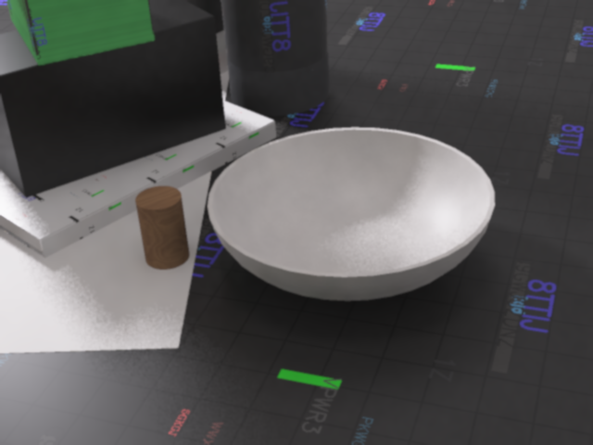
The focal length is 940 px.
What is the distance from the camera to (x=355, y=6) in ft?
3.319

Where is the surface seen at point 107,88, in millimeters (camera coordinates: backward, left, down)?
(-673, 135, -96)

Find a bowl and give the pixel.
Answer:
(351, 211)

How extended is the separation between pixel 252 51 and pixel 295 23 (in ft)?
0.139

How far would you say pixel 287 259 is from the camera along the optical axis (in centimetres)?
61.1

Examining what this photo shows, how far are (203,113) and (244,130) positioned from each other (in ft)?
0.120

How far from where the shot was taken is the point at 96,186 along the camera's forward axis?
68.2cm

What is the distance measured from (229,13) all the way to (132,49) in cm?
12.5

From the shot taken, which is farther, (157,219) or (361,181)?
(361,181)

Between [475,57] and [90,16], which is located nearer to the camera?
[90,16]

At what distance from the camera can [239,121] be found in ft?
2.488

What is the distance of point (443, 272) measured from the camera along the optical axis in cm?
54.4

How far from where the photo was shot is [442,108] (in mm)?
792

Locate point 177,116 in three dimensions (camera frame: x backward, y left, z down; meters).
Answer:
(-0.716, 0.091, -0.081)

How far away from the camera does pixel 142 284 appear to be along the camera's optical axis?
1.979ft

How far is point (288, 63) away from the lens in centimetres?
77.4

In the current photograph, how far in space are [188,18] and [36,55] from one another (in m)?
0.122

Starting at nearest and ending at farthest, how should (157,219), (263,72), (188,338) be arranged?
1. (188,338)
2. (157,219)
3. (263,72)

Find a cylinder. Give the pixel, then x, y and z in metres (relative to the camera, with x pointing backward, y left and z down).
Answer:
(162, 227), at (-0.598, 0.085, 0.003)
